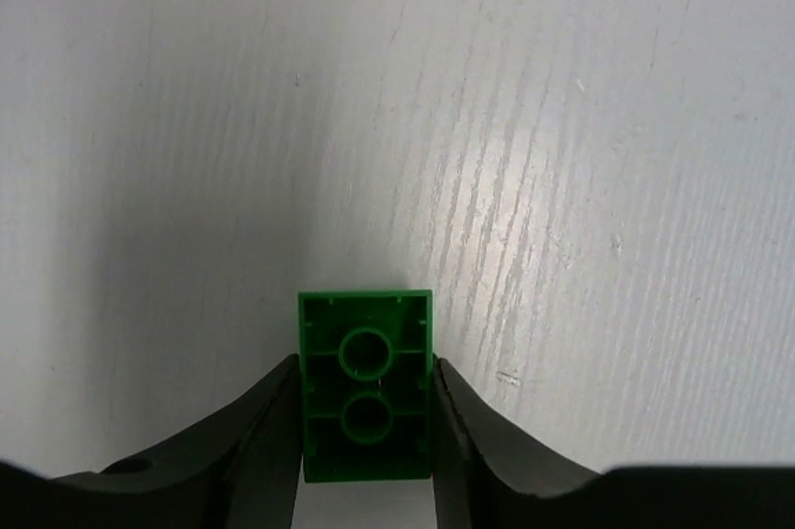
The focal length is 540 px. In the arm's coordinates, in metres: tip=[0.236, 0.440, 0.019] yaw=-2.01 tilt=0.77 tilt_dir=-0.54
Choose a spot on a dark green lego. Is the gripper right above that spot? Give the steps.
Dark green lego: at (365, 380)
Going straight down, the gripper lands at: (368, 369)
Gap right in the image ≈ -0.001 m
Gap up in the image ≈ 0.002 m
Image right, in the arm's axes = (cos(yaw), sin(yaw)) = (cos(-2.01), sin(-2.01)) = (-0.425, -0.905)
Image up, in the arm's axes = (-sin(yaw), cos(yaw)) = (0.905, -0.425)
Move = gap right × image right + gap up × image up = -0.001 × (-0.425, -0.905) + 0.002 × (0.905, -0.425) = (0.002, 0.000) m
Goal = tip + move = (0.236, 0.440) + (0.002, 0.000) = (0.238, 0.440) m
Length of the move = √(0.002² + 0.000²) = 0.002 m
Lined up (within 0.02 m)? 0.002 < 0.02, so yes
